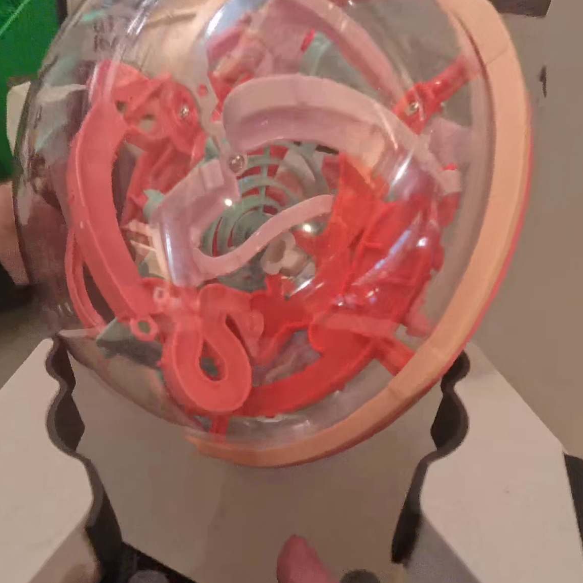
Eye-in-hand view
(1) What's the depth to the surface at column 512, row 64, in millimeters?
Solution: 110
(2) Checking: how far is the surface at column 326, row 391 from my camera right now, in millimeters?
Solution: 106
(3) How far do you reckon the surface at column 55, row 129 is from the surface at column 512, row 64, in millimeters?
Solution: 117
(4) I want to know how far the surface at column 337, row 200 is from the camera. In millimeters, please.
Solution: 109
(5) Can you estimate how far the surface at column 326, row 391 is from the surface at column 231, row 264, in millimeters?
Solution: 42
(6) What's nearer the camera in this picture, the surface at column 38, row 482 or the surface at column 320, row 527?
Solution: surface at column 38, row 482
